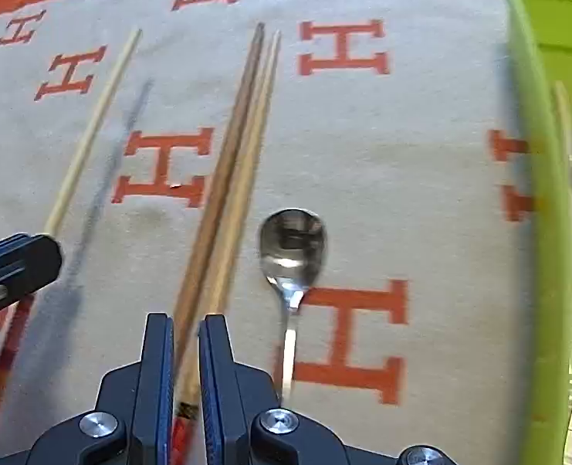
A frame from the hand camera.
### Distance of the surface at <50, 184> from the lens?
22.8 cm

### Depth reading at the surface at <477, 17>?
22.9 cm

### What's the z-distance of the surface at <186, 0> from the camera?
28.6 cm

